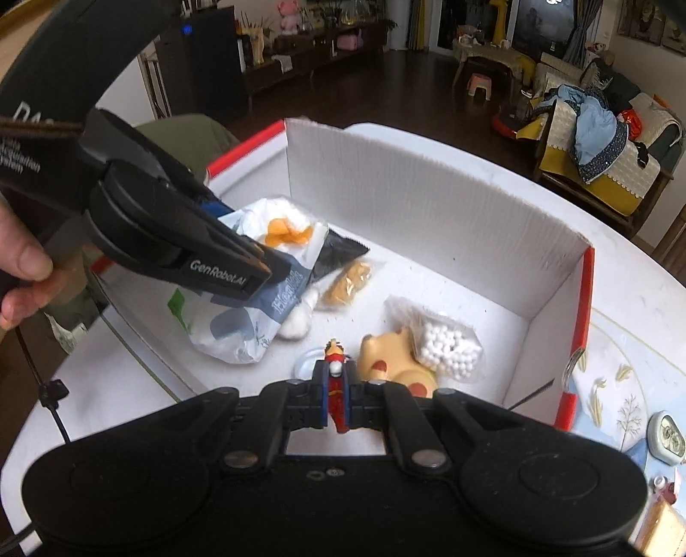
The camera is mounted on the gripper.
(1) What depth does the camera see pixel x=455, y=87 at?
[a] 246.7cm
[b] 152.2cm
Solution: a
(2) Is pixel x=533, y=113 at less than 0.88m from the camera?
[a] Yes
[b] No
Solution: b
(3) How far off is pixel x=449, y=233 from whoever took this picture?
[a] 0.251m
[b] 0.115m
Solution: a
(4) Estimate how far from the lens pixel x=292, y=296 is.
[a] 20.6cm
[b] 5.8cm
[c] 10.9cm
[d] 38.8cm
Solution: a
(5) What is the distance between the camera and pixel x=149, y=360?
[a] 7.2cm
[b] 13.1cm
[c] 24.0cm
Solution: c
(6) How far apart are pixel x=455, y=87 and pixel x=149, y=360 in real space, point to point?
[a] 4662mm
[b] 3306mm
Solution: b
